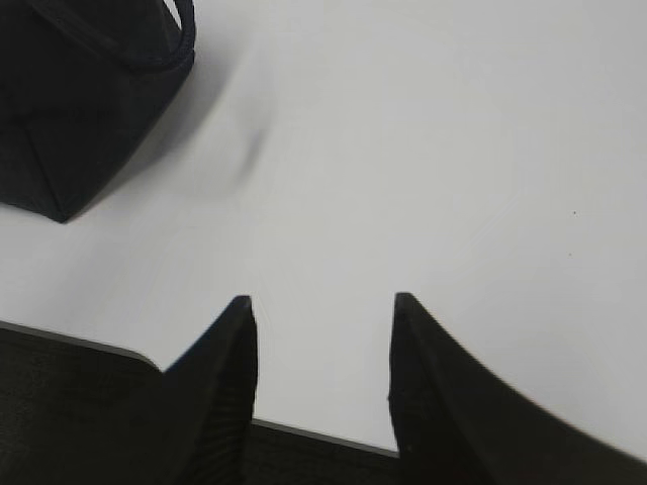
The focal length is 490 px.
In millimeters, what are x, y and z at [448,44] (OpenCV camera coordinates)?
(136, -199, 554)

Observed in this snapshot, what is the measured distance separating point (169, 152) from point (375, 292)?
0.756 ft

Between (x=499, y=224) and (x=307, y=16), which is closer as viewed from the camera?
(x=499, y=224)

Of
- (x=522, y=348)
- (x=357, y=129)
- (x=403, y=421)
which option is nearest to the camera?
(x=403, y=421)

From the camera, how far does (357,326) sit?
0.363 metres

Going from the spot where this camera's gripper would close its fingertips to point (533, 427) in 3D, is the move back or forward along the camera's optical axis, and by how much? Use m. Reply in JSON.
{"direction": "back", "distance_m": 0.053}

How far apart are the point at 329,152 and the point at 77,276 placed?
234 mm

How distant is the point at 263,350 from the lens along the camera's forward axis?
35.2 centimetres

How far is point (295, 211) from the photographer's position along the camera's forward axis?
1.382 ft

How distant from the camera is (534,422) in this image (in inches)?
2.73

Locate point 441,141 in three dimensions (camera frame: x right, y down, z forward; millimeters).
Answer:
(109, -78, 470)

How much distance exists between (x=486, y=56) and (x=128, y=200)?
1.304ft

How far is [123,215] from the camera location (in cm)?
41.6

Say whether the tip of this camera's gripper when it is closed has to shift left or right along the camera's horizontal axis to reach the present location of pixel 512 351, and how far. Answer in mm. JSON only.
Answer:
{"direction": "right", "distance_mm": 134}

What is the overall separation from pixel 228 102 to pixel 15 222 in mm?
216

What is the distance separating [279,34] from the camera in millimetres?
559

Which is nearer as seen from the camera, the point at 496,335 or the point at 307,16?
the point at 496,335

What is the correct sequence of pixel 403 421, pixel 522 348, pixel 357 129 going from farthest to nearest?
1. pixel 357 129
2. pixel 522 348
3. pixel 403 421

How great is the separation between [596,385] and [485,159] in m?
0.210

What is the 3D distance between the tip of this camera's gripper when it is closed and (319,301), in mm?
255

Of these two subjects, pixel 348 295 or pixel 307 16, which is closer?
pixel 348 295

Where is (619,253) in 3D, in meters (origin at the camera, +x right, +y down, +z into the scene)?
(0.236, 0.023, 0.402)

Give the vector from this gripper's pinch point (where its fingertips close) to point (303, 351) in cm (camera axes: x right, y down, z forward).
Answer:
(-1.4, 6.5, 23.1)

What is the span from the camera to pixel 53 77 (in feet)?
1.160

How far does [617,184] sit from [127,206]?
1.400ft

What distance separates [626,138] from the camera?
0.476 m

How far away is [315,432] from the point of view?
1.063 feet
